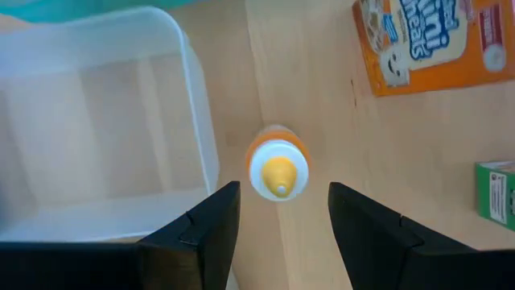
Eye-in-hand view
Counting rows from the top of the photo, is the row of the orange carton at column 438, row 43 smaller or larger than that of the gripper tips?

The row number is smaller for the orange carton at column 438, row 43.

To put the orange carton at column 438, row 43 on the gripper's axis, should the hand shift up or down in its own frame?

It's up.

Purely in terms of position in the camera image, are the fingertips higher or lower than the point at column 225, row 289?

In the camera image, the fingertips appear higher than the point at column 225, row 289.

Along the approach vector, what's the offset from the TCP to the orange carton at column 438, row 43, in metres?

0.029 m in the pointing direction.

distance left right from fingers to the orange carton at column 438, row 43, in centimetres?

I'd say 7.1 cm right.

